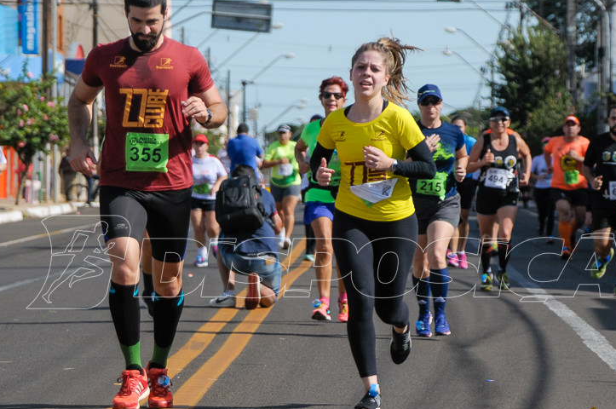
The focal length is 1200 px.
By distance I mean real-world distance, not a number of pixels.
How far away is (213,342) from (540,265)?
332 inches

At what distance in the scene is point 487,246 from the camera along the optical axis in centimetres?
1248

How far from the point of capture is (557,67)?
5927 cm

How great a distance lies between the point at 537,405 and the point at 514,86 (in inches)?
2155

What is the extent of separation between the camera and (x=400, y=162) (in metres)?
6.22

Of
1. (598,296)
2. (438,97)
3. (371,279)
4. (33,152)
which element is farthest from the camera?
(33,152)

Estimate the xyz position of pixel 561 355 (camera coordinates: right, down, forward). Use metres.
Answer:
(1.74, 1.04, 8.14)

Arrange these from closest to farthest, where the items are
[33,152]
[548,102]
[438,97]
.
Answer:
[438,97] → [33,152] → [548,102]

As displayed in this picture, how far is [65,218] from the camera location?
3142 cm

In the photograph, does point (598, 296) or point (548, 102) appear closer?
point (598, 296)

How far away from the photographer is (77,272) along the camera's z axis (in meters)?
14.9

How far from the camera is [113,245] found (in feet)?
19.8

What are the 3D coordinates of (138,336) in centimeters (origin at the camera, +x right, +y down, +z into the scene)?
(-87, 67, 617)

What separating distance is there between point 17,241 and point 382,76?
1624cm

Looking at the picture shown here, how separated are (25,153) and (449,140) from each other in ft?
91.9

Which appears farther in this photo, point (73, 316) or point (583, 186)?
point (583, 186)

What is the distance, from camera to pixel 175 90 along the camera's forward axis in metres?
6.20

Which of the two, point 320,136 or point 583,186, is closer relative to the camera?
point 320,136

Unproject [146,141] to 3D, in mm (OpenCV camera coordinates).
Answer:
(-818, -318, 6147)

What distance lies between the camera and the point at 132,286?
20.1 ft

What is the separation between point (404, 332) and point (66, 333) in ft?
11.9

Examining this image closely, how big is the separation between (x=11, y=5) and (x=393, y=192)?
58.4 m

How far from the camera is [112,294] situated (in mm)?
6191
